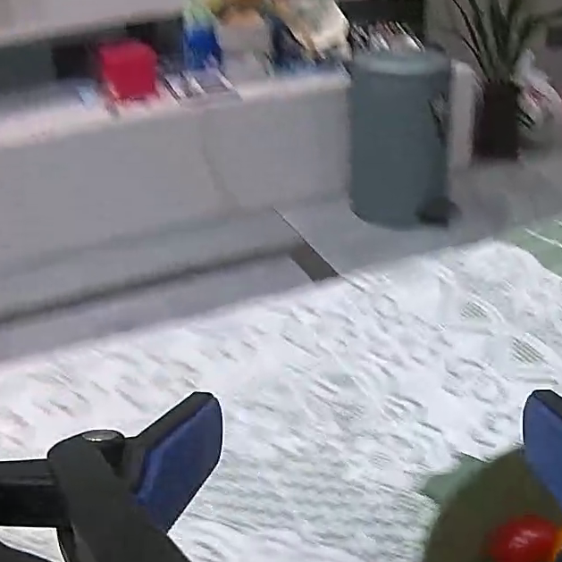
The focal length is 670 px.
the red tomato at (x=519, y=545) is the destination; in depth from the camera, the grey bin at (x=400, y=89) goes closer
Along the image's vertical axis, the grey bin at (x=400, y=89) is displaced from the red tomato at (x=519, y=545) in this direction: up.
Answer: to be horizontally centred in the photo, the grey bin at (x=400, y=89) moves left.
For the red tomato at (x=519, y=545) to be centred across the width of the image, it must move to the left.
